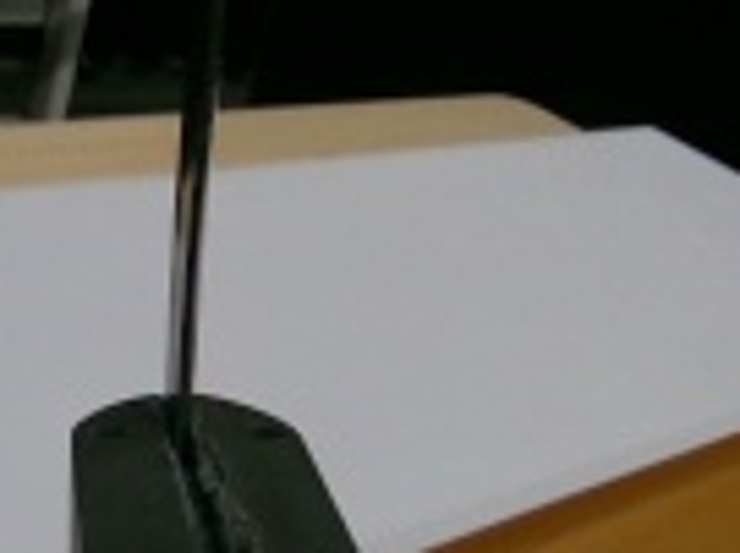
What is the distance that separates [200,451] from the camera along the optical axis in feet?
0.358

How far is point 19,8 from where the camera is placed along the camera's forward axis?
1931 millimetres

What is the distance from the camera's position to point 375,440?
0.409 m

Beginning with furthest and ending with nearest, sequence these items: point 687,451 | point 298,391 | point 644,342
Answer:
point 644,342
point 687,451
point 298,391

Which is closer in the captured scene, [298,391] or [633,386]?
[298,391]

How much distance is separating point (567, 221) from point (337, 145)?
141 millimetres

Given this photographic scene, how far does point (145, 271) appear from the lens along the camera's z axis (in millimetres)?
455

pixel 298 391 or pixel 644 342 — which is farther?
pixel 644 342

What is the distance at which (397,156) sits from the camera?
0.657 metres

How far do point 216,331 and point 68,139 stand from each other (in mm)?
202

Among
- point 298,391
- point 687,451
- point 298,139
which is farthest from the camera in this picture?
point 298,139

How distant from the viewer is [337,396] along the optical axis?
42.6 centimetres

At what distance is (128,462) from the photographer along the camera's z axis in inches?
4.04

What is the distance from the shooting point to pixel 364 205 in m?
0.584

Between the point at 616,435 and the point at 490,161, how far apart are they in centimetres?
25.2

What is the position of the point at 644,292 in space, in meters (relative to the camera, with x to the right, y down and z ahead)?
(0.120, 0.009, 0.595)

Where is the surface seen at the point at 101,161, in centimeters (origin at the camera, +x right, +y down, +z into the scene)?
(-13.1, -5.8, 58.2)

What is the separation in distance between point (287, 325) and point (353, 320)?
1.25 inches

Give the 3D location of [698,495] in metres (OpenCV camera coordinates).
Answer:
(0.110, 0.077, 0.443)

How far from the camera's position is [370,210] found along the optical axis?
577 mm

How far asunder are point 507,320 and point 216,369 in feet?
0.503

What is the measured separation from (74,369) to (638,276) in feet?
1.039
